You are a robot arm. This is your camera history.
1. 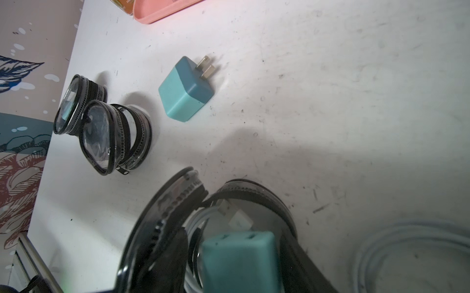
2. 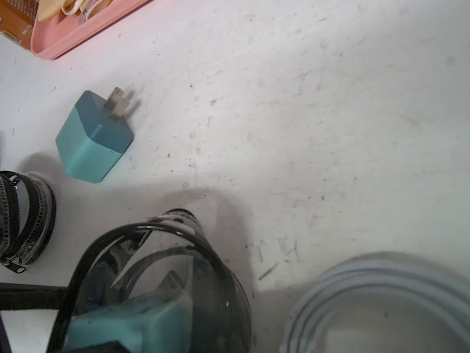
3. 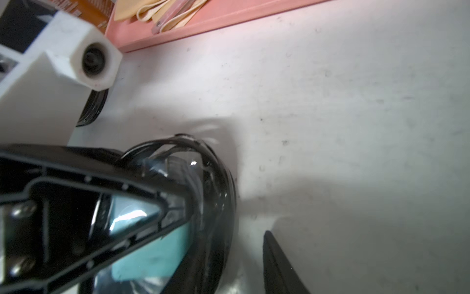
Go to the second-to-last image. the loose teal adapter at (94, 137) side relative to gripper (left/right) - left
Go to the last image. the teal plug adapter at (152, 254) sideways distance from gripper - 44mm to the left
